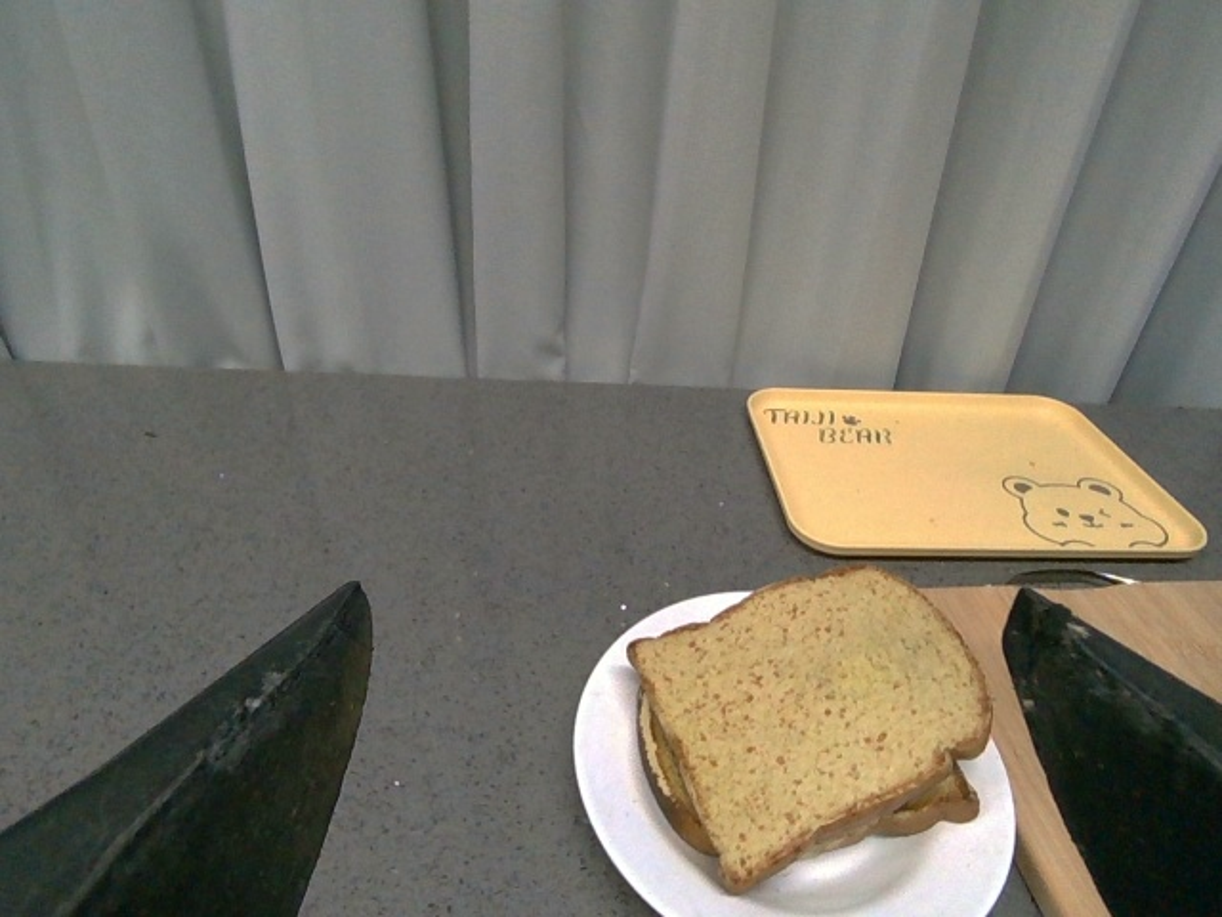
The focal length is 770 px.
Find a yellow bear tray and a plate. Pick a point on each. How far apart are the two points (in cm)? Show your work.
Yellow bear tray: pixel (881, 472), depth ≈ 61.9 cm
Plate: pixel (948, 870), depth ≈ 31.7 cm
Offset in the image plane ≈ 18.3 cm
Depth offset = 61.9 - 31.7 = 30.2 cm
Distance = √(offset in the image plane² + depth offset²) = √(18.3² + 30.2²) = 35.3 cm
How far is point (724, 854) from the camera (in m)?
0.30
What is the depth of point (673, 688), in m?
0.35
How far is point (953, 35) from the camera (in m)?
0.56
